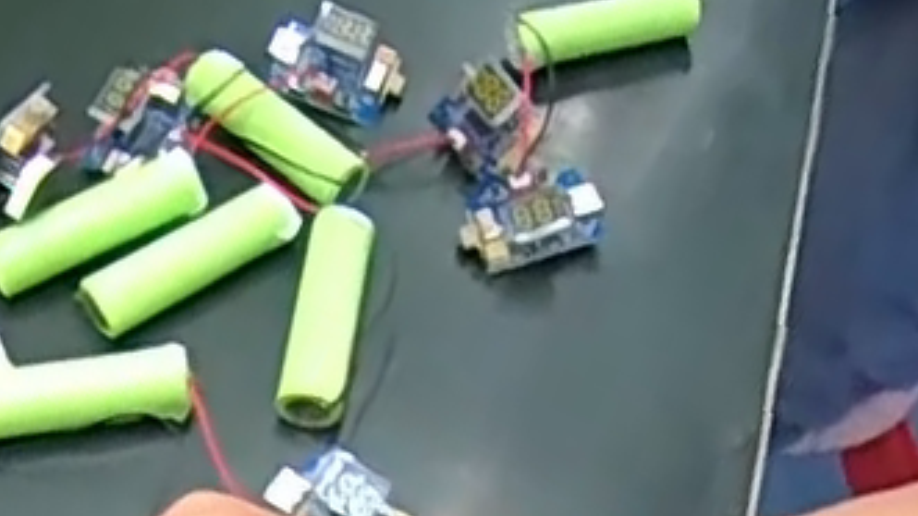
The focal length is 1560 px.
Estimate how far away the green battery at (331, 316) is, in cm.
33.8
